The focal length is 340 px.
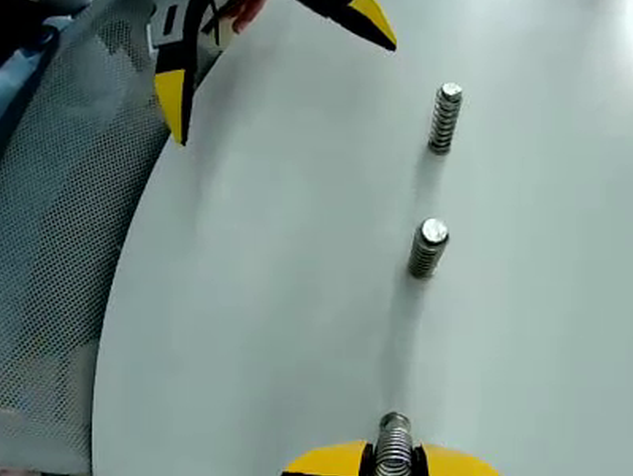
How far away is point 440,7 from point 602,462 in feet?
1.460

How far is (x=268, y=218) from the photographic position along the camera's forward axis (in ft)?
0.740

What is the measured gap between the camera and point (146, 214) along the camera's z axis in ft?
0.830

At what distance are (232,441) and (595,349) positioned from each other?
241 millimetres

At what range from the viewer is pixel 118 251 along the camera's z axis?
0.283m

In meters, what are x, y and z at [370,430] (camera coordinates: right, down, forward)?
(0.027, 0.108, 0.165)

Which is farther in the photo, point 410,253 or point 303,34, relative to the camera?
point 303,34

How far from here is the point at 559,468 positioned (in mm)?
127

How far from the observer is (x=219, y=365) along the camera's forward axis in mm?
197

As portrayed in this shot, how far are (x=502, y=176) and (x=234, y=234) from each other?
0.617 ft

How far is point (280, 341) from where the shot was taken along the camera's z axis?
194 millimetres

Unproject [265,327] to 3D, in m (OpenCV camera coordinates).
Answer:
(-0.032, 0.054, 0.199)

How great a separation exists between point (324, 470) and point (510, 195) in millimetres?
200

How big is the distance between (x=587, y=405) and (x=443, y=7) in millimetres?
399

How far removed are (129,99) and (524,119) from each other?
0.362 metres

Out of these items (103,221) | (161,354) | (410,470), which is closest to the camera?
(410,470)

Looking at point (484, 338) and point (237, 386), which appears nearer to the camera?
point (484, 338)

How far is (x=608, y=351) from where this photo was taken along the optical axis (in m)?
0.146

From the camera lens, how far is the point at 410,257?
0.623 feet

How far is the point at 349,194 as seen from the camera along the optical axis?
220mm

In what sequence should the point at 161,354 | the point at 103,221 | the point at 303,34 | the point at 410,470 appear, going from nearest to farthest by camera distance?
the point at 410,470 → the point at 161,354 → the point at 103,221 → the point at 303,34

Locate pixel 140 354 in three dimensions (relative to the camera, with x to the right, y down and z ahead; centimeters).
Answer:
(-13.3, 7.8, 21.2)

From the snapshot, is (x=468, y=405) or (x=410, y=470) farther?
(x=468, y=405)
